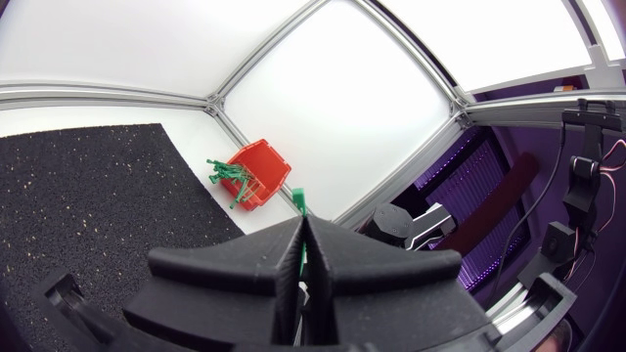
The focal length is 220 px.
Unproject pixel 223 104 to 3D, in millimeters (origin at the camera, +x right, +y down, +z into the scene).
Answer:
(-335, -231, 864)

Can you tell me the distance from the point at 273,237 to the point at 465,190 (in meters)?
3.059

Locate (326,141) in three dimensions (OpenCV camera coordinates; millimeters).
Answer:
(84, -68, 828)

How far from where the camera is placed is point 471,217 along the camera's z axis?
1885 millimetres

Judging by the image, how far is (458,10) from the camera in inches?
15.50

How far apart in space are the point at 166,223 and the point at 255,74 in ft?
2.233

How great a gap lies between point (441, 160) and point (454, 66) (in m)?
2.227

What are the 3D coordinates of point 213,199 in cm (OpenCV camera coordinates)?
(-21.5, 9.7, 49.3)

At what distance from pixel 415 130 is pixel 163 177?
82.2 centimetres

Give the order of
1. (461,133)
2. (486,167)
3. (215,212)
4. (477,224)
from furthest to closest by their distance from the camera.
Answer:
(486,167) > (477,224) > (461,133) > (215,212)

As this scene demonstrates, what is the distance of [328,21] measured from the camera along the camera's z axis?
0.755 metres

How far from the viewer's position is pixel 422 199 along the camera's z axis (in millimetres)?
2101

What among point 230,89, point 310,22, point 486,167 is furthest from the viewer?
point 486,167

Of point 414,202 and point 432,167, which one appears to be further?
point 432,167

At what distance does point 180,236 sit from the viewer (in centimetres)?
34.0

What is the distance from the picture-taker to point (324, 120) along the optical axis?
818 millimetres

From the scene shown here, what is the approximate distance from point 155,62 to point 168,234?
45.0 cm

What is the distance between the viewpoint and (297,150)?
85.1 centimetres

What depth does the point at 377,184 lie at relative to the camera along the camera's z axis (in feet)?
2.685

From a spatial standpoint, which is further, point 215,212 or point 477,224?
point 477,224

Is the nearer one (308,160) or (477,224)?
(308,160)

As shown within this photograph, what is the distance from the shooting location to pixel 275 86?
2.721 ft

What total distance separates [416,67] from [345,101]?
31.9cm
